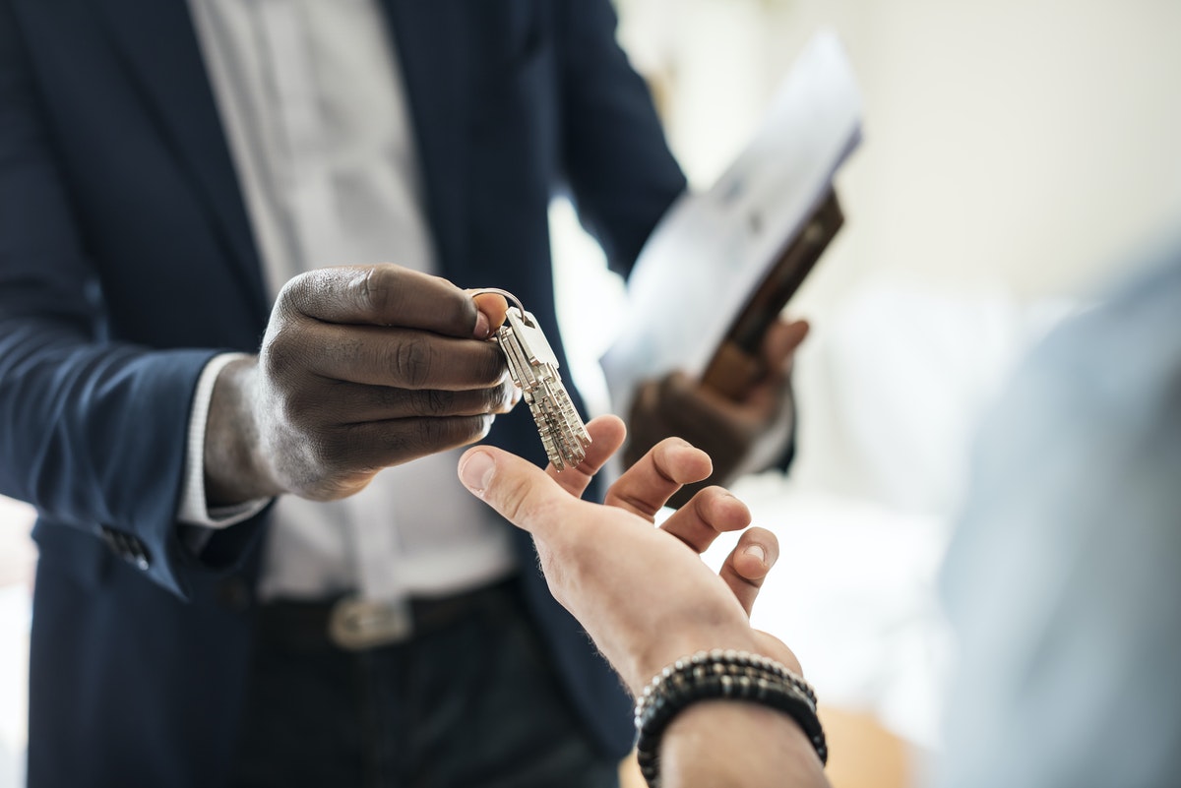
Of the bunch of keys @ <542, 385> and the silver belt buckle @ <370, 623>, nearest the camera position is the bunch of keys.
The distance from the camera to the white shirt cuff @ <197, 459> is forty-eight centimetres.
The physical length of the silver belt buckle @ <370, 623> comes to roughly six centimetres.
Looking through the camera, the brown leather folder @ <770, 303> is about sixty centimetres away.
